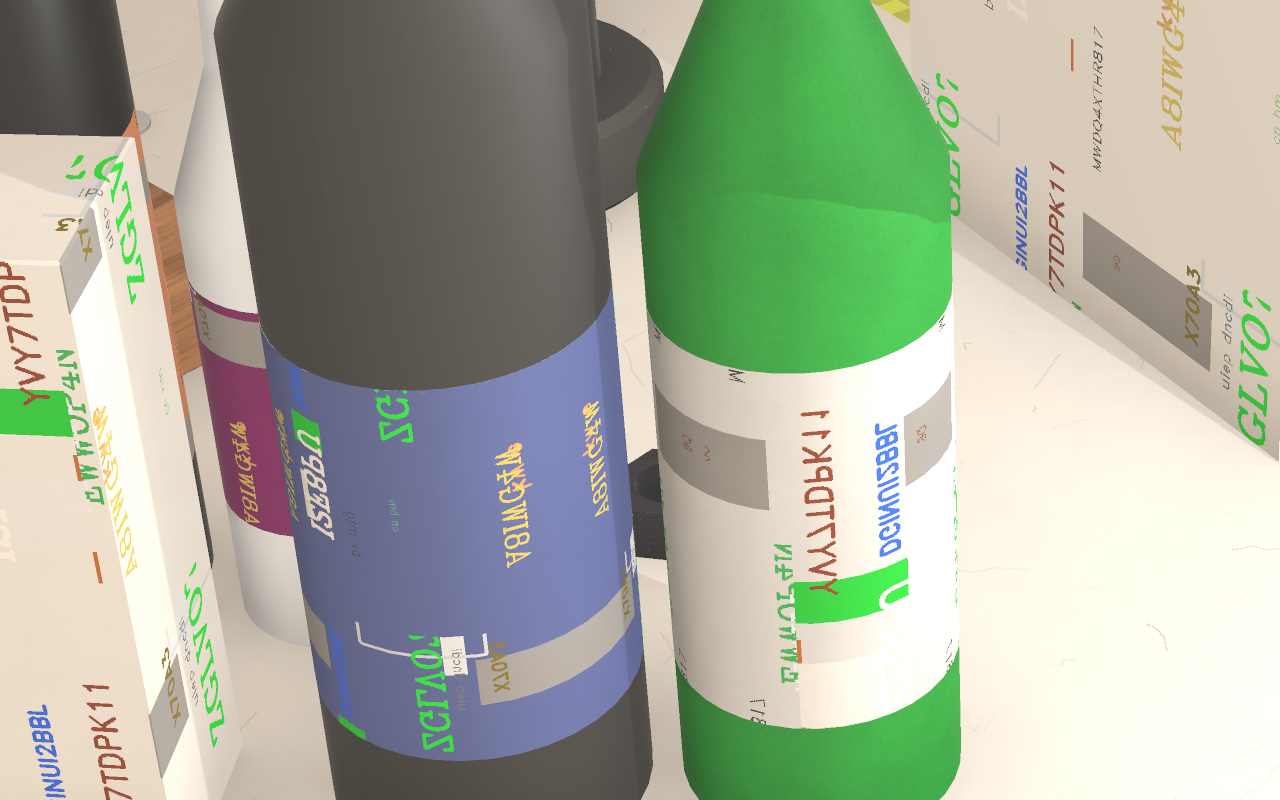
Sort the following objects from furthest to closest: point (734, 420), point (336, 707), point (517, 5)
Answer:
point (336, 707) > point (734, 420) > point (517, 5)

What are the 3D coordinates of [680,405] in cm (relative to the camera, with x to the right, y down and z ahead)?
(1.0, 0.1, 81.2)

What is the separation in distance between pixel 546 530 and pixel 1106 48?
28.8cm

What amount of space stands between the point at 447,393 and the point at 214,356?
0.479 ft

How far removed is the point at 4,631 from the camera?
0.83 meters

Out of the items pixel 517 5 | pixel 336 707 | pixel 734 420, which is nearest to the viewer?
pixel 517 5

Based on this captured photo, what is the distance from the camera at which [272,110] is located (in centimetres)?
75.3

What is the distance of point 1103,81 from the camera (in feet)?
3.33

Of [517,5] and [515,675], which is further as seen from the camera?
[515,675]

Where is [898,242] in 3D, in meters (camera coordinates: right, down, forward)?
(0.061, -0.037, 0.777)

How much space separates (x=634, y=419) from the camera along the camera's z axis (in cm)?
104.2

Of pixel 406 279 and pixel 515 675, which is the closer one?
pixel 406 279

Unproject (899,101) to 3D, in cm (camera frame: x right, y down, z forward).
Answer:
(6.1, -7.0, 77.6)

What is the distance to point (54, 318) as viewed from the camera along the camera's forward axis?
2.538ft

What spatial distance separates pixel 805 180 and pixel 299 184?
11.7cm

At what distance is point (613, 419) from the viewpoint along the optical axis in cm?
82.7

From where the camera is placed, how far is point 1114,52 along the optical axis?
3.294ft

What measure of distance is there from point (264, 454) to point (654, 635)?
0.408ft

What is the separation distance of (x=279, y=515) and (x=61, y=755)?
0.358 feet

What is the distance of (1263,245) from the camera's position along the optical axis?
0.97m

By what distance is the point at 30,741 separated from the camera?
85.2 centimetres

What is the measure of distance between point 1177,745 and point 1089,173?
21.9 cm
